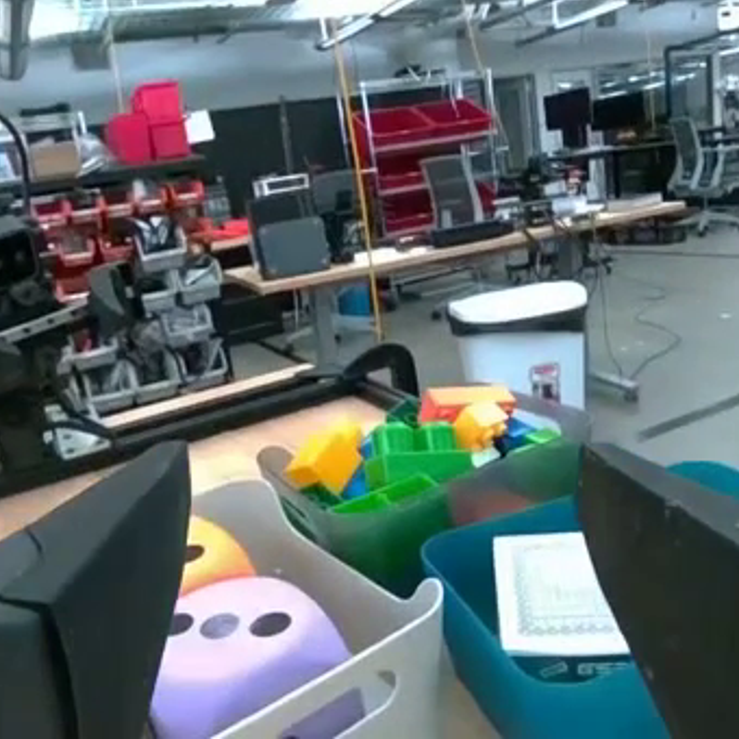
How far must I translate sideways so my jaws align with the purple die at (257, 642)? 1.4 in to the left
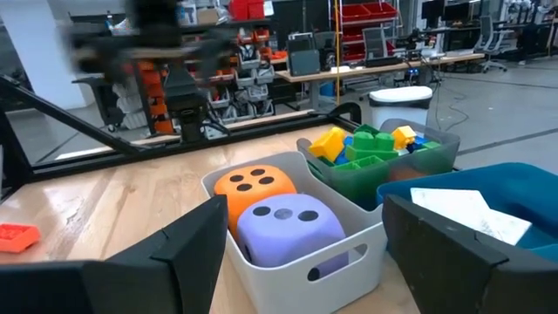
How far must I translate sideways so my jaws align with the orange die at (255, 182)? 1.6 in to the left
